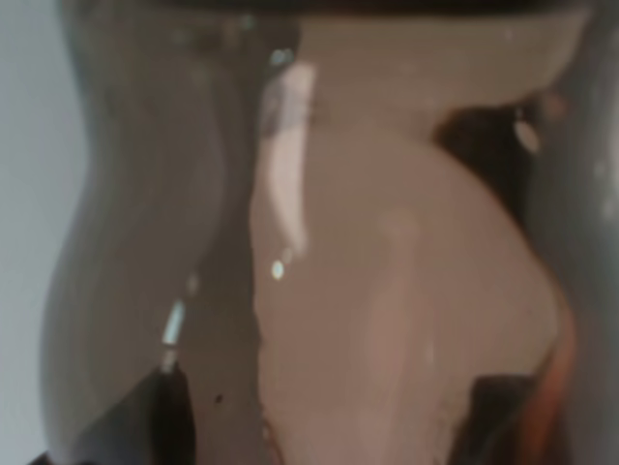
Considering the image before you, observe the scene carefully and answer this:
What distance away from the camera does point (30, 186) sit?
12.40 inches

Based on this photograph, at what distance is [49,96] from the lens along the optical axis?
0.315 m

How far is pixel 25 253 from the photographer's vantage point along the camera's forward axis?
315 millimetres

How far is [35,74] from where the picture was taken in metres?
0.310
